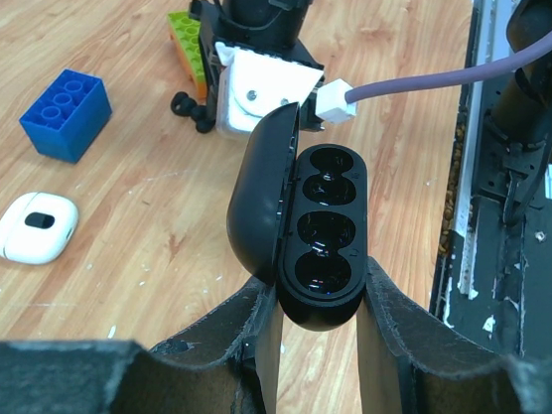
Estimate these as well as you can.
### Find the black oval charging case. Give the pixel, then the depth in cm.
(319, 220), 12.4 cm

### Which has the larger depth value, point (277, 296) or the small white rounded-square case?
The small white rounded-square case.

